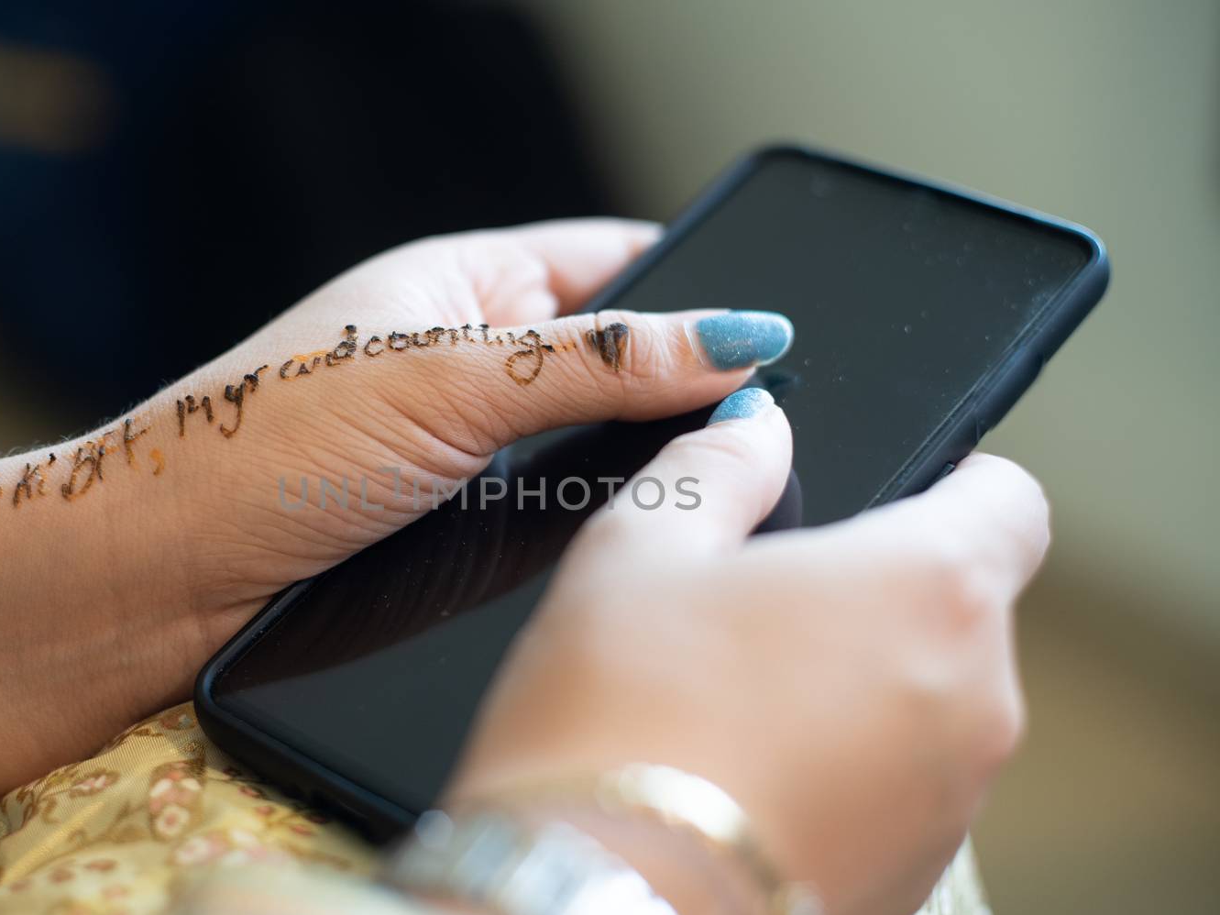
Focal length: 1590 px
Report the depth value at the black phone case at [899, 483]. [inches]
9.5 inches

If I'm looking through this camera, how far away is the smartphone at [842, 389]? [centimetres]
25.7 centimetres

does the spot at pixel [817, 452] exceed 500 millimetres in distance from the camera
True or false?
False

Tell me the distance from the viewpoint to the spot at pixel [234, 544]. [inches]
9.5 inches

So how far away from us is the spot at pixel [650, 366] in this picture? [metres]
0.245 metres

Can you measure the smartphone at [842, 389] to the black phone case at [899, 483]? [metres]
0.023 metres

